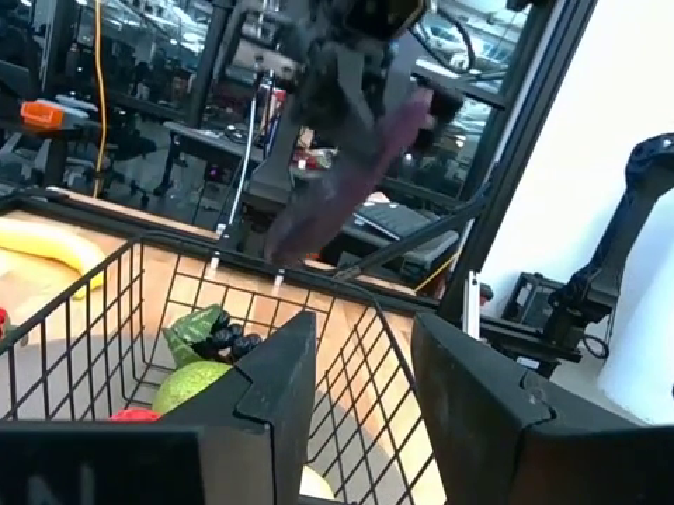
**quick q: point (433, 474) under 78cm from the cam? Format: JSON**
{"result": true}

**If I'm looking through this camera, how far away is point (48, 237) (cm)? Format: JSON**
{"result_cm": 56.6}

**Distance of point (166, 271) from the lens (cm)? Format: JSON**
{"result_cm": 65.0}

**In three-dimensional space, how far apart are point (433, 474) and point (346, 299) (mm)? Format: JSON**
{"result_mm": 401}

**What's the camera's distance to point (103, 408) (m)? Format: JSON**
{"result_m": 0.347}

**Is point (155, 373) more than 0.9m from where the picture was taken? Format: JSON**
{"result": false}

